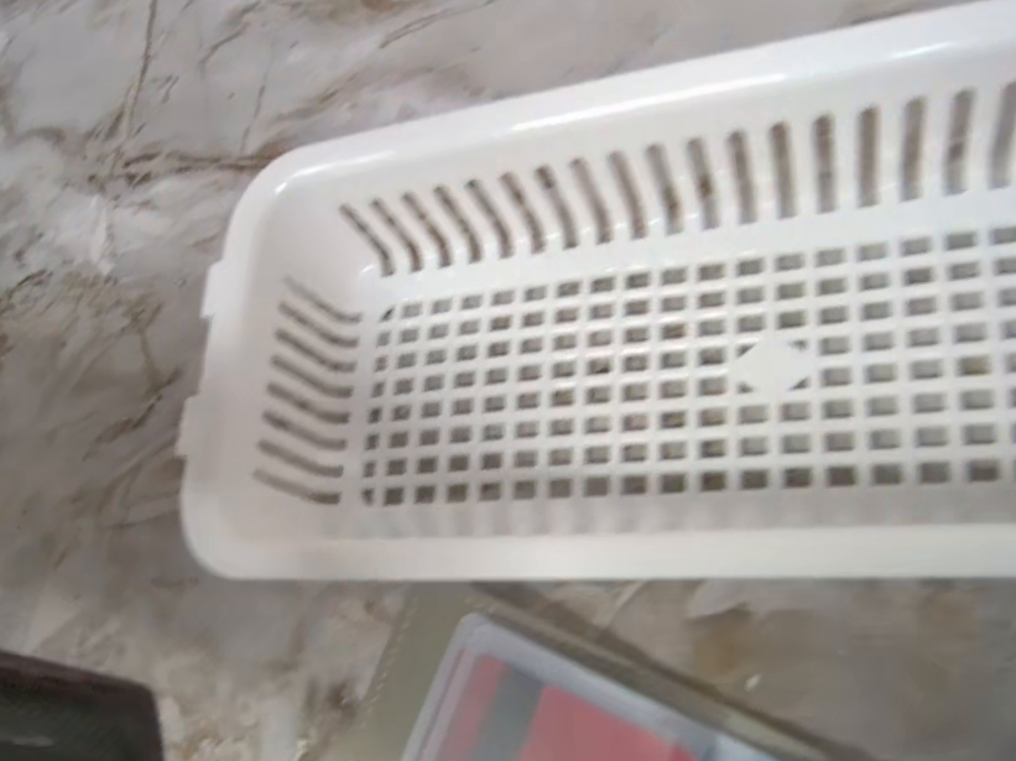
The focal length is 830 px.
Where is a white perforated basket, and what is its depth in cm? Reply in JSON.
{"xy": [670, 319], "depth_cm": 21.2}
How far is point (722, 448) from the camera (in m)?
0.203
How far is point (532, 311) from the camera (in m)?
0.227
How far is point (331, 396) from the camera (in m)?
0.242
